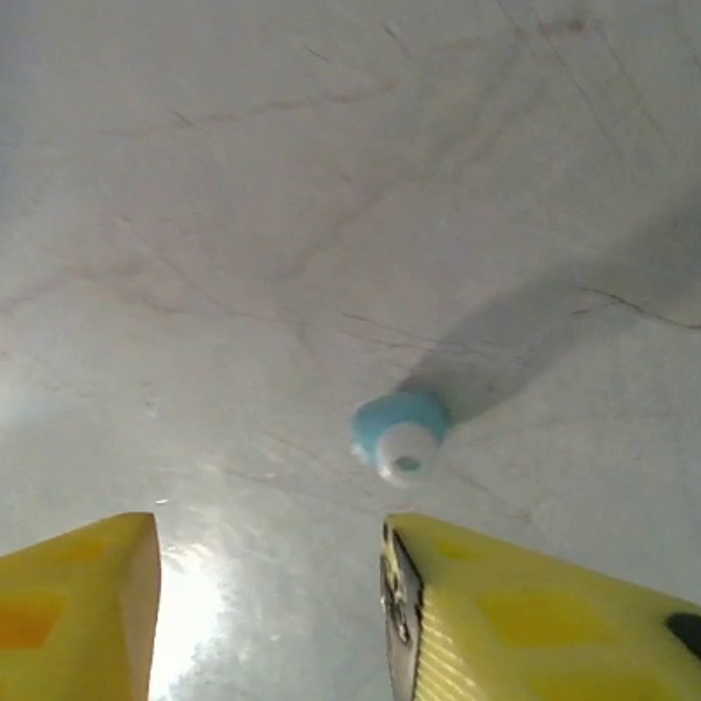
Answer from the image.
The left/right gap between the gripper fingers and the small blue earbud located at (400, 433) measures 2.6 cm right.
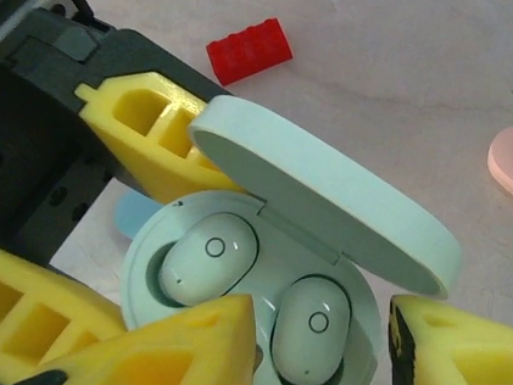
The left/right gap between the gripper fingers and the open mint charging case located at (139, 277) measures 3.8 cm left.
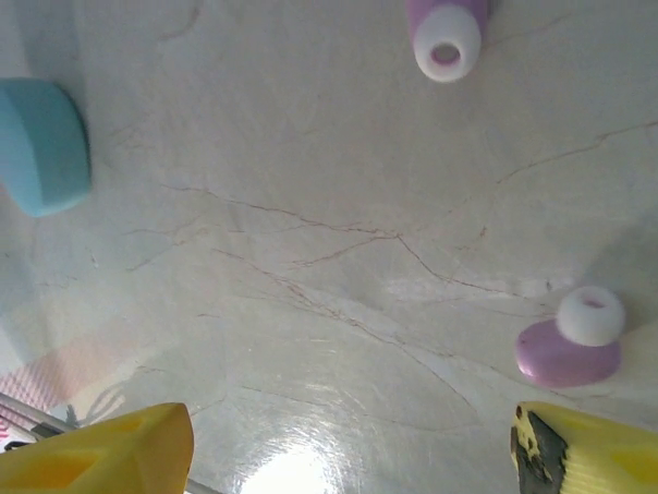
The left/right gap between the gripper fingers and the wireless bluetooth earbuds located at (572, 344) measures 5.3 cm right.
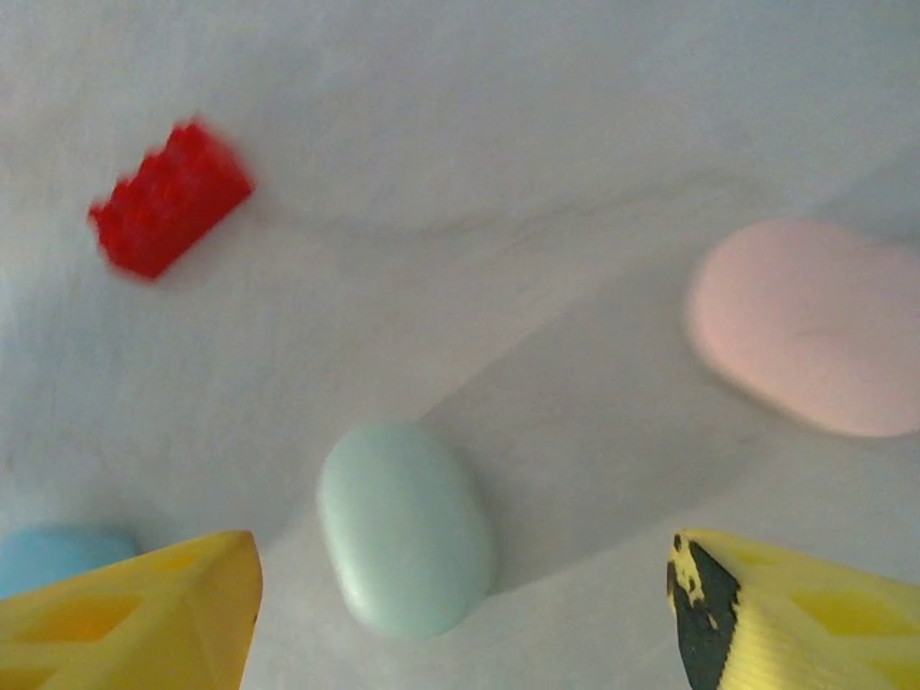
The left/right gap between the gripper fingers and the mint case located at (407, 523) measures 1.4 cm left.
